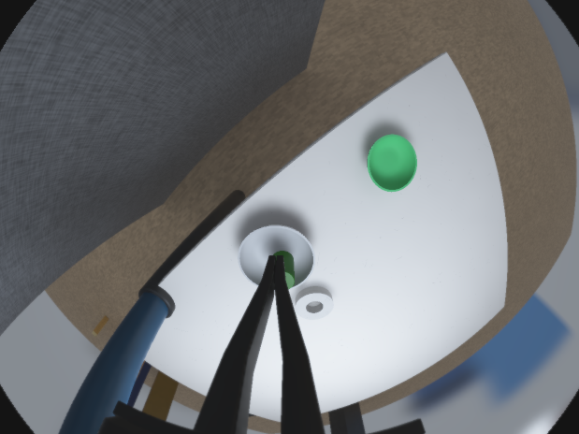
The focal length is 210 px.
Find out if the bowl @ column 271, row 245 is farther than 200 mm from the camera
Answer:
Yes.
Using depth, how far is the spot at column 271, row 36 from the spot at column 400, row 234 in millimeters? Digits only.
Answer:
575
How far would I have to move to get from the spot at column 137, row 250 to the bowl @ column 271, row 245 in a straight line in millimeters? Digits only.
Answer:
1537
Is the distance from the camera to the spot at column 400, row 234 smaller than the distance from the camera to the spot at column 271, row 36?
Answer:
Yes.
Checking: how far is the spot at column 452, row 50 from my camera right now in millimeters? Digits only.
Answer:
802
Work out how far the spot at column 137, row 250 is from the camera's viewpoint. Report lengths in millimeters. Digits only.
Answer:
1315
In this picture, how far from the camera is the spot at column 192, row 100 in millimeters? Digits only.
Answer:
456
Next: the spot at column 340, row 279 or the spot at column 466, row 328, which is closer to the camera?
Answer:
spot at column 340, row 279
